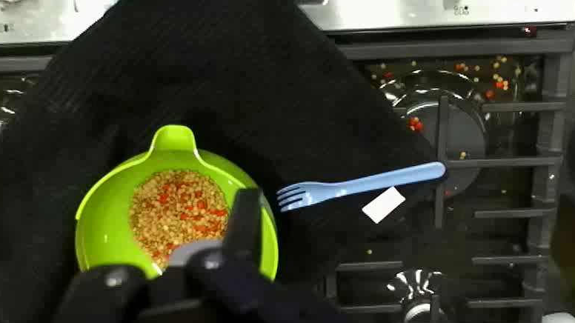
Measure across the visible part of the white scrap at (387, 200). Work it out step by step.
Real size ≈ 4.0 cm
Opposite edges: (369, 217), (398, 191)
Apparent size = √((398 − 369)² + (217 − 191)²) = 39 px
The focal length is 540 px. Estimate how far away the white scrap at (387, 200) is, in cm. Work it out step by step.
Distance from the camera = focal length × real size / apparent size = 540 × 4.0 / 39 = 55.4 cm
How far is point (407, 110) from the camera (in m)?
0.578
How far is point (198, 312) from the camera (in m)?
0.110
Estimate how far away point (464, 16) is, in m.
0.548
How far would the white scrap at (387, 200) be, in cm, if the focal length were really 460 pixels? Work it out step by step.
Distance from the camera = focal length × real size / apparent size = 460 × 4.0 / 39 = 47.2 cm
